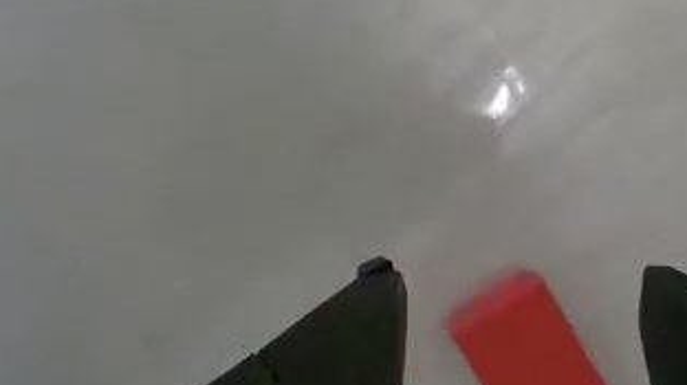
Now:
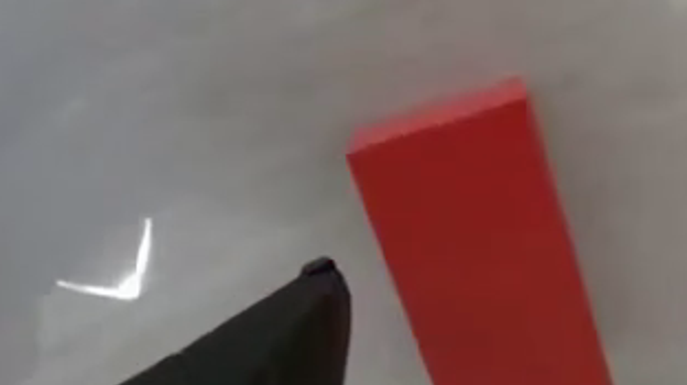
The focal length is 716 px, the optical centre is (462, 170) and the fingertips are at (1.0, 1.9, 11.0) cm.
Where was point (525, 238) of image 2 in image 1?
[564, 357]
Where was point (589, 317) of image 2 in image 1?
out of view
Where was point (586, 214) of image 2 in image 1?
[588, 334]
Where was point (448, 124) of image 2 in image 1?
[509, 305]
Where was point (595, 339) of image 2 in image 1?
out of view
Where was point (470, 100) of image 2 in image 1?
[509, 287]
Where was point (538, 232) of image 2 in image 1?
[570, 352]
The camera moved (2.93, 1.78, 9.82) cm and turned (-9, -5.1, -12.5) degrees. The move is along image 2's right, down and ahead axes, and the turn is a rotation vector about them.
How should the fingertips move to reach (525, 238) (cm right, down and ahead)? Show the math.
Same point in image 1: (564, 357)
Lens distortion: small
With the camera's turn undone = (564, 357) rotated by (9, 5.1, 12.5) degrees = (595, 267)
Parallax in x = 595 - 525 = 70 px
Pixels from centre = 595 - 462 = 133 px
Depth = (focal length × move right - pixels from centre × move ahead) / parallax = (716 × 2.93 - 133 × 9.82) / 70 = (2097.88 - 1306.06) / 70 = 791.82 / 70 = 11.3 cm
Right of the camera = (x - centre x) × depth / focal length = (525 - 462) × 11.3 / 716 = 1.0 cm
Down from the camera = (y - centre y) × depth / focal length = (238 - 170) × 11.3 / 716 = 1.1 cm
From the fingertips = (right, down, depth) - fingertips = (1.0, 1.1, 11.3) - (1.0, 1.9, 11.0) = (0.0, -0.8, 0.3) cm
Is that point where the fingertips would close? maybe
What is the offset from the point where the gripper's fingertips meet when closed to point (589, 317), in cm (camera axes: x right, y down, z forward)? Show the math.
Same point in image 1: out of view, so can't triangulate
Depth by eye ≈ 11.9 cm
Right of the camera = (x - centre x) × depth / focal length = (589 - 462) × 11.9 / 716 = 2.1 cm
Down from the camera = (y - centre y) × depth / focal length = (317 - 170) × 11.9 / 716 = 2.4 cm
From the fingertips = (right, down, depth) - fingertips = (2.1, 2.4, 11.9) - (1.0, 1.9, 11.0) = (1.1, 0.5, 0.9) cm
Is that point where the fingertips would close? maybe
